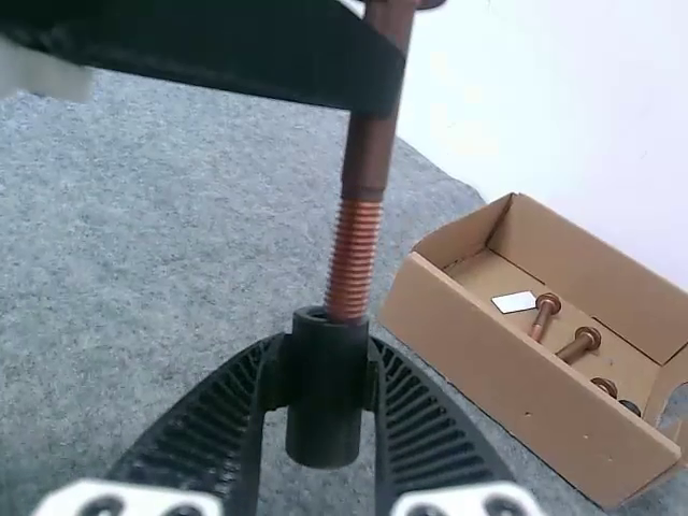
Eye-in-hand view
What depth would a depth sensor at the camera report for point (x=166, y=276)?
Approximately 32.9 centimeters
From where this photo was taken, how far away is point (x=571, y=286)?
Approximately 44.0 centimeters
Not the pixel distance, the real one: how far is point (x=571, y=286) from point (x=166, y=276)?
Approximately 34.3 centimeters
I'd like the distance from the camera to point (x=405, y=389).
Approximately 10.6 centimeters
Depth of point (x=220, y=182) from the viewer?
Approximately 43.2 centimeters
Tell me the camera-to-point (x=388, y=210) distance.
Approximately 47.9 centimeters
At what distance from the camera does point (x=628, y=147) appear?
Approximately 43.7 centimeters
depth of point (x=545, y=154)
Approximately 49.2 centimeters
